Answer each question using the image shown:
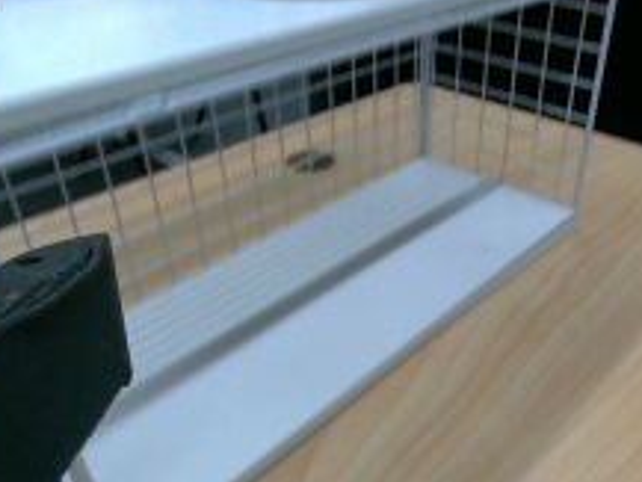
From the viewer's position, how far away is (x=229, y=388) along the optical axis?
13.66 inches

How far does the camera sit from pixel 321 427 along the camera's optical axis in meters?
0.33

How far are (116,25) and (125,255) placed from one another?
9.90 inches

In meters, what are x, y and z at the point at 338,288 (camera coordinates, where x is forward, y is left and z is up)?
(0.416, -0.012, -0.031)

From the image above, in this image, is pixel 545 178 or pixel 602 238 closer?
pixel 602 238

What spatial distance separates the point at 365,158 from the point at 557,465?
0.37 m

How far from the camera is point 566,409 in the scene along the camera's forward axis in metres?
0.33

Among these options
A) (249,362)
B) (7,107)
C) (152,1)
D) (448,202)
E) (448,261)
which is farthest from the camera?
(448,202)

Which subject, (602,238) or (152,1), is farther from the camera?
(602,238)

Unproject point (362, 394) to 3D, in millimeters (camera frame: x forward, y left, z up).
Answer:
(351, -23, -85)

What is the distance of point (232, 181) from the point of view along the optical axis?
0.58 metres

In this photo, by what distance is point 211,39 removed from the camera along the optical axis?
0.23 metres

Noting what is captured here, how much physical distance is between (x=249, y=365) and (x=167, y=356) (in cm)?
4.8

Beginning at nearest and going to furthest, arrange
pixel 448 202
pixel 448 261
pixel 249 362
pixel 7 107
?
pixel 7 107
pixel 249 362
pixel 448 261
pixel 448 202

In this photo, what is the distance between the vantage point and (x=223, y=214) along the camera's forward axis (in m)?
0.53

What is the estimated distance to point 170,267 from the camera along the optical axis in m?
0.47

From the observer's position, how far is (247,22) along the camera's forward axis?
25.3 centimetres

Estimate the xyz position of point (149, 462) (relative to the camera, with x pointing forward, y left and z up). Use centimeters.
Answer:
(31.0, 8.0, -10.5)

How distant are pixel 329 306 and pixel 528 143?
330mm

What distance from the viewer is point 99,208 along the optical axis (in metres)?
0.56

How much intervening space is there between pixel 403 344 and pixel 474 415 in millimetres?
59

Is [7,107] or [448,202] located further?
[448,202]

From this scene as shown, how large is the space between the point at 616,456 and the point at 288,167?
15.40 inches
